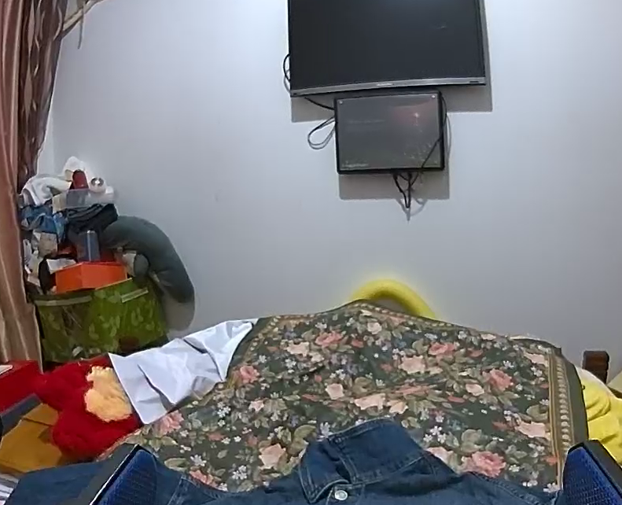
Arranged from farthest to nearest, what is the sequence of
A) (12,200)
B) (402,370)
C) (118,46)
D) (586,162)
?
1. (118,46)
2. (12,200)
3. (586,162)
4. (402,370)

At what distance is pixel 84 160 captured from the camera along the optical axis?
2244 mm

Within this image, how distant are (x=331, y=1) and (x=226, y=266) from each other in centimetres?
119.0

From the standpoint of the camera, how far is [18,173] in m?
2.04

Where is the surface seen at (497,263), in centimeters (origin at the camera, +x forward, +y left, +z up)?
(173.4, -70.5, -3.5)

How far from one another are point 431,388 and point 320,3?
1.58 meters

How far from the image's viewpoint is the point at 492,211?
1.71m

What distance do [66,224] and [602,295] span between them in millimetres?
2238

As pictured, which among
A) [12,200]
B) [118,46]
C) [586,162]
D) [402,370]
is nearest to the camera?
[402,370]

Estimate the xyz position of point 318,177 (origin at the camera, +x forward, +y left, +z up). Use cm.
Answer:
(190.8, -2.6, 30.0)

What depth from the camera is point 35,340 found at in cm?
184.0

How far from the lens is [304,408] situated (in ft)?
2.54

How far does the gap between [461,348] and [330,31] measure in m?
1.34

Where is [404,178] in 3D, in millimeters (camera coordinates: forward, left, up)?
(1804, -353, 287)

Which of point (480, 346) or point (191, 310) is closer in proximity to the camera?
point (480, 346)

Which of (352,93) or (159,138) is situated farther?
(159,138)

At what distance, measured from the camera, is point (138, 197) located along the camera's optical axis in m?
2.17

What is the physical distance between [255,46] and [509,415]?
5.773ft

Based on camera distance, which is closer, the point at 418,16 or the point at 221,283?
the point at 418,16

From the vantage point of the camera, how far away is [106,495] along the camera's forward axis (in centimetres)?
8.6

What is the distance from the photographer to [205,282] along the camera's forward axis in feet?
6.96

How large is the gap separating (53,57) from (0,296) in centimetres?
127.2

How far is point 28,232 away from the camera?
1.94 metres
